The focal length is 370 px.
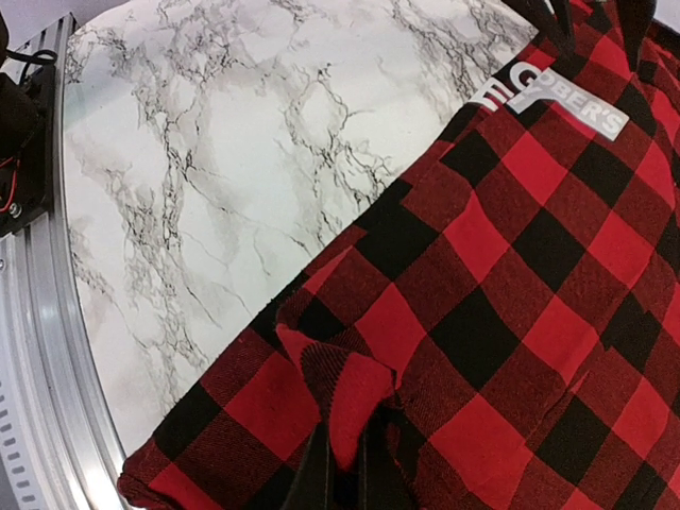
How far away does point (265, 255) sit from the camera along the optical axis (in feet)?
0.663

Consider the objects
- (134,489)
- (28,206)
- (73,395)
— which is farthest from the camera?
(28,206)

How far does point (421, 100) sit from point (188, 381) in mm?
230

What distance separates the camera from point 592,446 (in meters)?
0.153

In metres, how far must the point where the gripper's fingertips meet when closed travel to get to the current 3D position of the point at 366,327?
0.080

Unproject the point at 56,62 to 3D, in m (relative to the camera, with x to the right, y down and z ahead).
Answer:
(-0.302, -0.210, 0.285)

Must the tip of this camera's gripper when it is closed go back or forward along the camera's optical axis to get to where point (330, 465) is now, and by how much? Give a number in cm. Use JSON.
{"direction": "back", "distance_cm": 2.3}

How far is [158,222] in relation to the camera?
8.36 inches

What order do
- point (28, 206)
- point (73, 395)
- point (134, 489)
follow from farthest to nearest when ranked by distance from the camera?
1. point (28, 206)
2. point (73, 395)
3. point (134, 489)

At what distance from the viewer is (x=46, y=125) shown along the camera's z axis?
0.244m

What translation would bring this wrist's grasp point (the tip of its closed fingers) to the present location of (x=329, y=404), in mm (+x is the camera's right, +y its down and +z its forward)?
(-1, -14, -7)

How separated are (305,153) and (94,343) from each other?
0.180 metres

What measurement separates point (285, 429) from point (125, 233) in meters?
0.157

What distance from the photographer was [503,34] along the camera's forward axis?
0.256 meters

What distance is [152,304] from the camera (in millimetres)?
196

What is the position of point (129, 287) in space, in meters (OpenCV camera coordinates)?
(-0.124, 0.021, 0.200)

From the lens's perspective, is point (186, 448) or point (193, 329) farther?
point (193, 329)

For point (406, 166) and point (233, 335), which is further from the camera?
point (406, 166)

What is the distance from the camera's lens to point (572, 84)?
0.706ft

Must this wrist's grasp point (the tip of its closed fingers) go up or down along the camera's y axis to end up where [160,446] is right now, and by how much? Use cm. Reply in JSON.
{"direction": "down", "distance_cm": 4.1}

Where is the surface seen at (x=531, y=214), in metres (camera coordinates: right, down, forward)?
(0.118, -0.023, 0.192)

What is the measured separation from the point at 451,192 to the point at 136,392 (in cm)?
21.1

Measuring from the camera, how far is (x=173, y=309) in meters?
0.195

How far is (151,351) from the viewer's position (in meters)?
0.188

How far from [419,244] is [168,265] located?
0.144 meters

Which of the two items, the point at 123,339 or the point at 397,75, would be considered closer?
the point at 123,339

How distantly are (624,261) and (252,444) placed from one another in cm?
23.1
